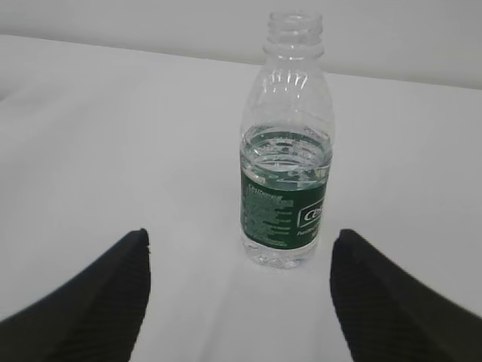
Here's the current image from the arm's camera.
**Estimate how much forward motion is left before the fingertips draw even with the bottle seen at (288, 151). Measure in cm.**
11.4 centimeters.

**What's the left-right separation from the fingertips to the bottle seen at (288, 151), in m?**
0.033 meters right.

